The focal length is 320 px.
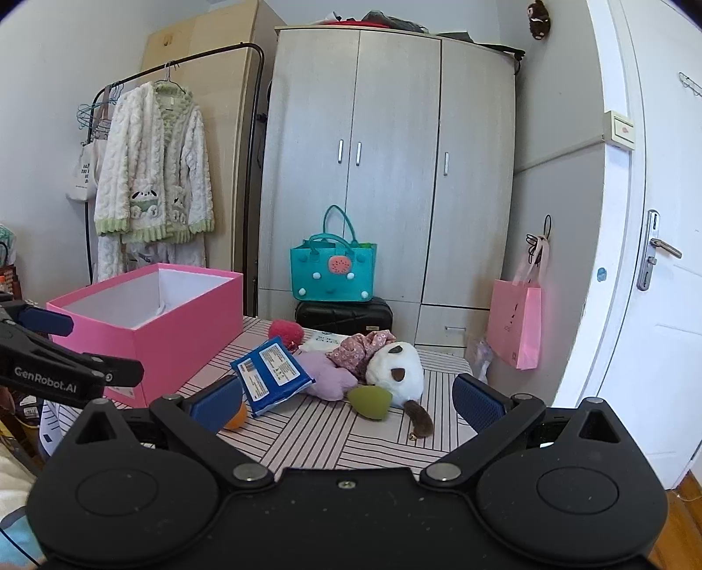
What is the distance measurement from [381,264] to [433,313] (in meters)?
0.31

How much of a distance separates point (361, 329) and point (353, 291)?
13.7 centimetres

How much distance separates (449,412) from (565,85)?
105.8 centimetres

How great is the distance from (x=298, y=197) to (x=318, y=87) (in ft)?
1.56

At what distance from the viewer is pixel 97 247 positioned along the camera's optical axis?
4.269 ft

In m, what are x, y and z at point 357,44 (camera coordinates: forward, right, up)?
(1.035, 0.049, 1.075)

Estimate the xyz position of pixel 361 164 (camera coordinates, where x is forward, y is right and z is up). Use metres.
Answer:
(1.201, 0.060, 0.552)

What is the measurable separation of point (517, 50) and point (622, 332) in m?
1.19

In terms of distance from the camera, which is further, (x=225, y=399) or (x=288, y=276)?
(x=288, y=276)

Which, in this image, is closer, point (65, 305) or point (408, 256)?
point (65, 305)

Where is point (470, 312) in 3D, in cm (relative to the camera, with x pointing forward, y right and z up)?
(135.1, 54.2, -3.1)

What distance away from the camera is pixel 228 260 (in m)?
1.45

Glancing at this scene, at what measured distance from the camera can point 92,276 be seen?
131.3 centimetres

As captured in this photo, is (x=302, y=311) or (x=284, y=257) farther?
(x=284, y=257)

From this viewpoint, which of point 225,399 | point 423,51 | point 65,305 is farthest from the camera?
point 423,51

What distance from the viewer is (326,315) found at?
115.1 cm

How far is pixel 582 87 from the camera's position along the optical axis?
59.6cm

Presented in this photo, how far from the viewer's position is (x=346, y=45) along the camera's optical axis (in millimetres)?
1039

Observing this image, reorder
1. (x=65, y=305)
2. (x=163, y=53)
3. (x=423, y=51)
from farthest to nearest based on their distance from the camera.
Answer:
(x=163, y=53) > (x=423, y=51) > (x=65, y=305)

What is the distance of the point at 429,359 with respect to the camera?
0.56m

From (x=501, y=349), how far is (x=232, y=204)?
4.126ft

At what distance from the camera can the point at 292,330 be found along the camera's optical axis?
0.54m

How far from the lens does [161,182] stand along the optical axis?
1034 mm
